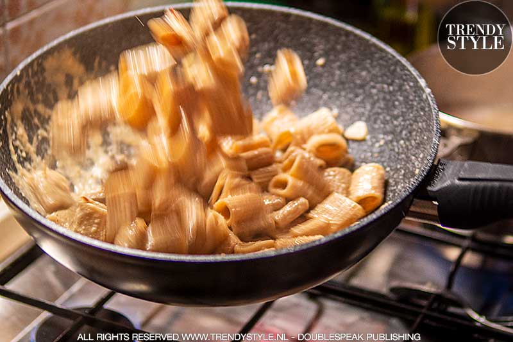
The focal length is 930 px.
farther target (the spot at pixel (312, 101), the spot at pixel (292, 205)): spot at pixel (312, 101)
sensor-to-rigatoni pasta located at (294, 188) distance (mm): 586
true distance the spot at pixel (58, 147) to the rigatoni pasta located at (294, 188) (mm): 148
